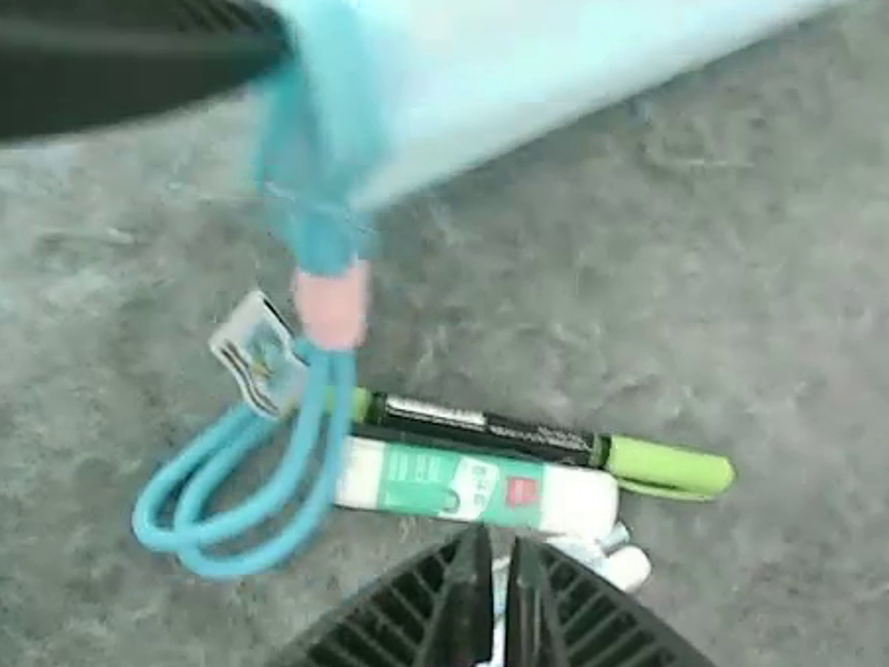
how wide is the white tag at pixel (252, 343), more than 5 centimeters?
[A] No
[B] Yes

A

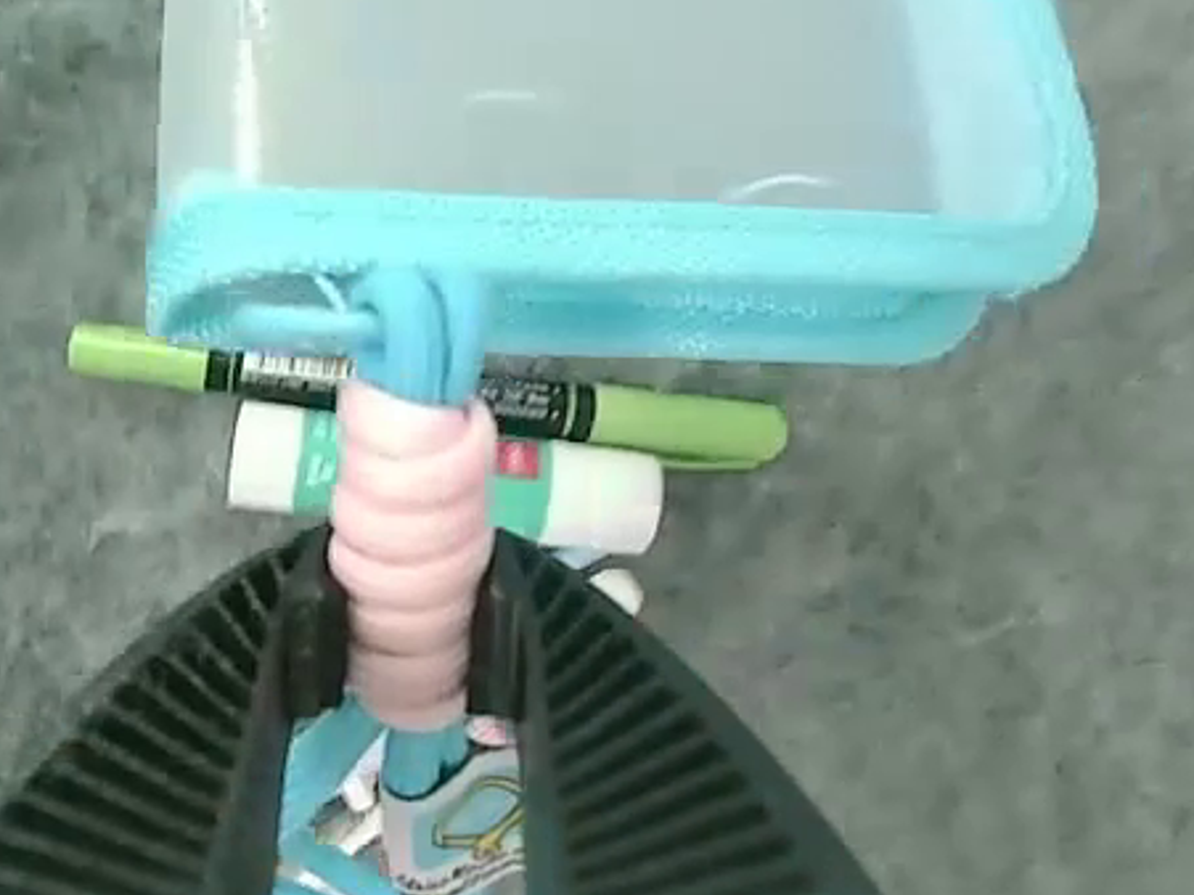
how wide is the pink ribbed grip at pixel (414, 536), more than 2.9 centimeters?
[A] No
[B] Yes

A

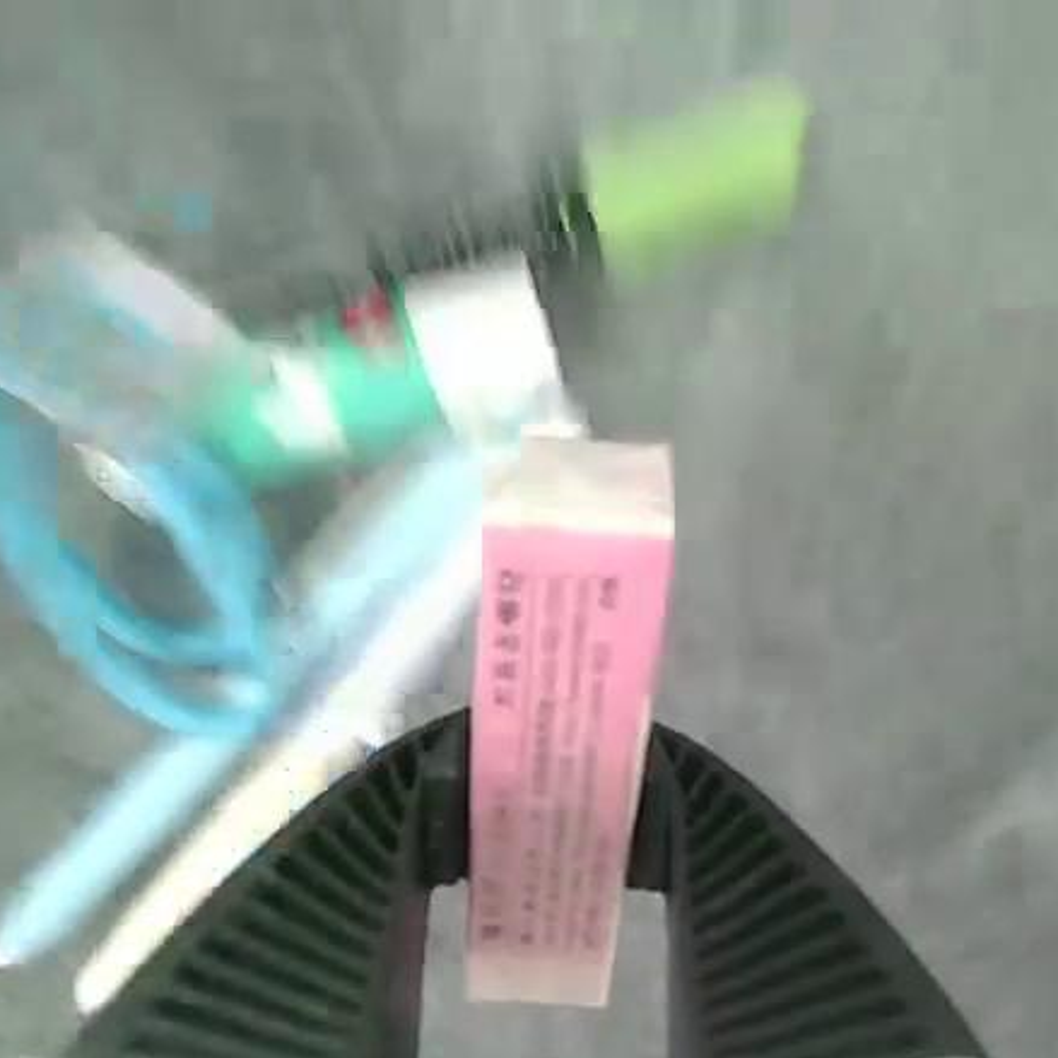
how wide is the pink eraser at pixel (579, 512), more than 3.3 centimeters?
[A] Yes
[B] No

B

